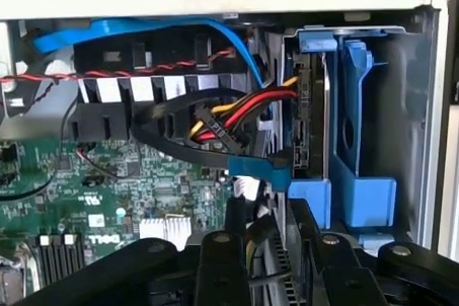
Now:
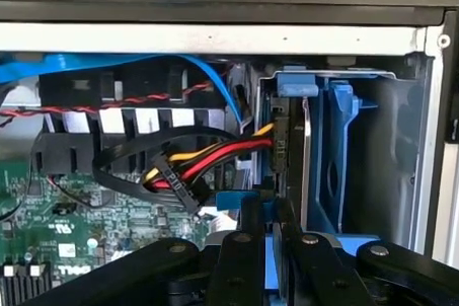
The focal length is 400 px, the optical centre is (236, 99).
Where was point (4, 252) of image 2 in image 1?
[38, 225]
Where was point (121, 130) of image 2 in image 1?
[150, 97]
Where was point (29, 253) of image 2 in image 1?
[62, 224]
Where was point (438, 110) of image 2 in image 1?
[444, 58]
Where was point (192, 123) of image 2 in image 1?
[216, 86]
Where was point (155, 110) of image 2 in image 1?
[182, 77]
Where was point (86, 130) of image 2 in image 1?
[118, 99]
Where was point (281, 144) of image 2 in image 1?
[305, 94]
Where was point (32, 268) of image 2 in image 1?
[66, 236]
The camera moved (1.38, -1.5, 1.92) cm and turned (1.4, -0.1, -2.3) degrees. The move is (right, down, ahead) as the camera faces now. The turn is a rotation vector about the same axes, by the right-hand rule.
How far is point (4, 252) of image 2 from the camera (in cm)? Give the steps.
Match in image 1: (38, 225)
Lens distortion: small
Without the rotation = (38, 225) rotated by (-1.4, 0.1, 2.3) degrees = (32, 228)
Parallax in x = 32 - 4 = 28 px
Pixels from centre = 32 - 236 = -204 px
Depth = (focal length · move right - pixels from centre · move ahead) / parallax = (400 · 1.38 - (-204) · 1.92) / 28 = (552 - (-391.68)) / 28 = 943.68 / 28 = 33.7 cm
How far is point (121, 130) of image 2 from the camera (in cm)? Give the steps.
Match in image 1: (150, 97)
Lens distortion: small
Without the rotation = (150, 97) rotated by (-1.4, 0.1, 2.3) degrees = (151, 103)
Parallax in x = 151 - 121 = 30 px
Pixels from centre = 151 - 236 = -85 px
Depth = (focal length · move right - pixels from centre · move ahead) / parallax = (400 · 1.38 - (-85) · 1.92) / 30 = (552 - (-163.2)) / 30 = 715.2 / 30 = 23.8 cm
